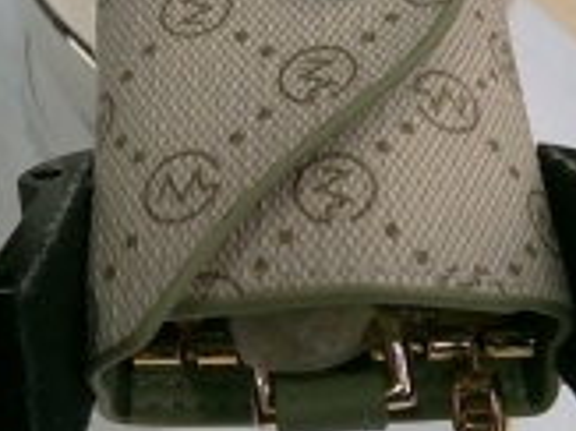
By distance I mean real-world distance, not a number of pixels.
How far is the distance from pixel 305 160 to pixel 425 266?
1.9cm

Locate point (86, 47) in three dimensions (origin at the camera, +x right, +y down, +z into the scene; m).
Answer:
(-0.046, -0.038, 0.175)

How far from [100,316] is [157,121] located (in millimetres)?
25

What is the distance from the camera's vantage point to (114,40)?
0.10m

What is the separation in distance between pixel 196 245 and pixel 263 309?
11mm

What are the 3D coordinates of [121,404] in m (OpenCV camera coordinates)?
(-0.020, 0.023, 0.092)

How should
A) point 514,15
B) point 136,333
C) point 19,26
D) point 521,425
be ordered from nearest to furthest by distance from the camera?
point 136,333, point 521,425, point 19,26, point 514,15

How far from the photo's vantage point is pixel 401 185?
0.09m

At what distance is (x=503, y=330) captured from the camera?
0.310 ft

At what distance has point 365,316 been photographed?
0.299ft

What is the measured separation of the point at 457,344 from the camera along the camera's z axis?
0.308 feet

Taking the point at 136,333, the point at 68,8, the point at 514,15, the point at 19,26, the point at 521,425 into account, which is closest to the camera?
the point at 136,333

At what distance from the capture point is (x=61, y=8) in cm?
20.2

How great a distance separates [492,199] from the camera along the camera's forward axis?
0.305 ft

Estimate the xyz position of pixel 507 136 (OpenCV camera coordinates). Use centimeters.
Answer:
(2.7, -1.0, 9.8)

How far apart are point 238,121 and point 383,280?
27 millimetres

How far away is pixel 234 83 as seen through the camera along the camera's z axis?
9.7 cm

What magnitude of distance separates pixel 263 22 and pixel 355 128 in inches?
0.77

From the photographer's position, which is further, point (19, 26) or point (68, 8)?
point (19, 26)

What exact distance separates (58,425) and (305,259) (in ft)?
0.11

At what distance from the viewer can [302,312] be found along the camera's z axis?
3.51 inches

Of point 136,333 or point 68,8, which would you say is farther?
point 68,8
